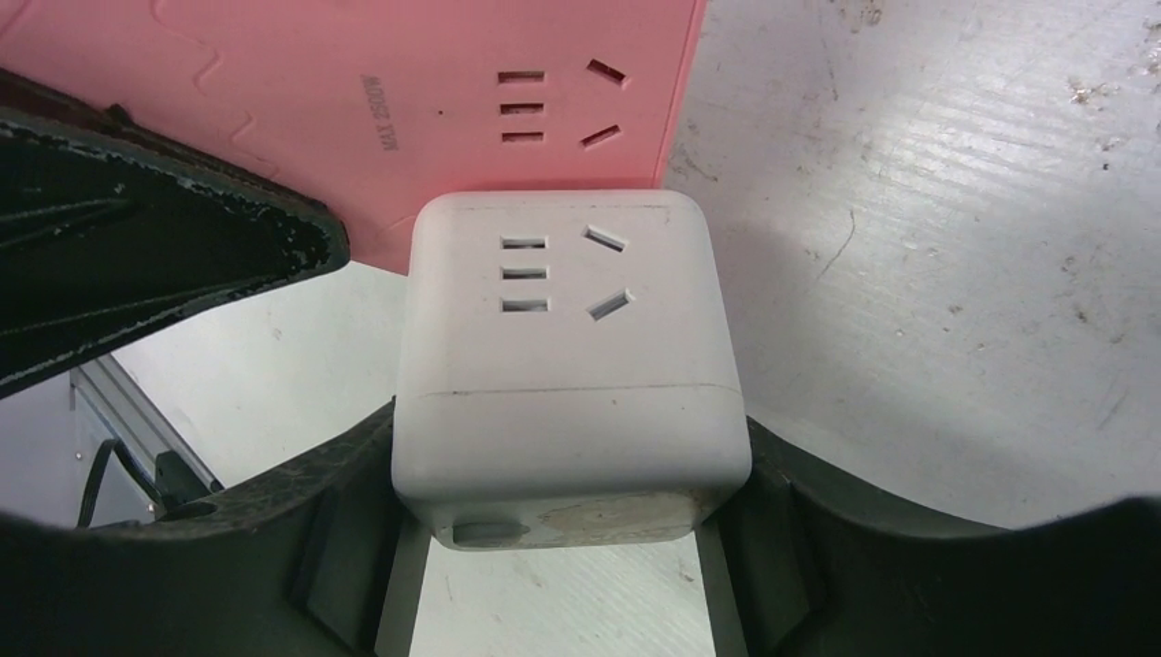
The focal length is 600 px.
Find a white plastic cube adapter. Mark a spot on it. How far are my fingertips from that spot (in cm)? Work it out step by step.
Where the fingertips would meet: at (563, 400), depth ≈ 14.9 cm
White plastic cube adapter: at (574, 441), depth ≈ 8.8 cm
Ahead = object depth − fingertip depth = 8.8 − 14.9 = -6.1 cm
Right of the fingertips ≈ 0.3 cm
Down from the fingertips ≈ -0.1 cm
Straight-line distance = √(ahead² + right² + down²) = √((-6.1)² + 0.3² + (-0.1)²) = 6.1 cm
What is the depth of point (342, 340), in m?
0.296
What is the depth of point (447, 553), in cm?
27.0
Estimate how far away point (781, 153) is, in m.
0.163
